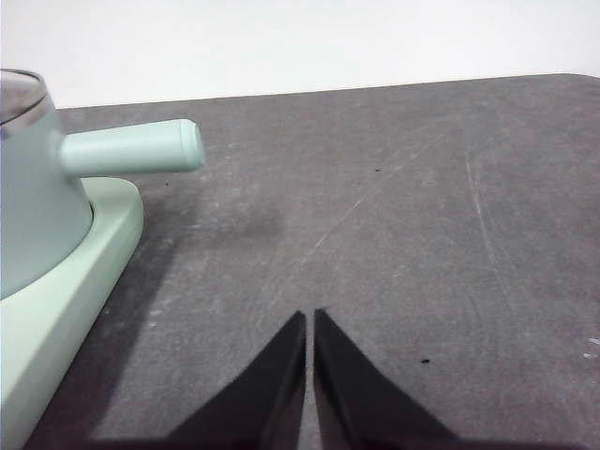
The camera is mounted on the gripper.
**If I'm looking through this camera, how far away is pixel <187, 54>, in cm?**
Somewhere near 67.8 cm.

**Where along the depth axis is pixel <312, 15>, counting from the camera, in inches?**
Approximately 25.5 in.

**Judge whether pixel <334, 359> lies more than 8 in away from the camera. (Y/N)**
N

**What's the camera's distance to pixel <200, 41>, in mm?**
The depth is 668 mm.

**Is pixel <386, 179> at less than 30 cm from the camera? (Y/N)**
N

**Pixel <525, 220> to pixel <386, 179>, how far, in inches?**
Looks like 5.3 in.

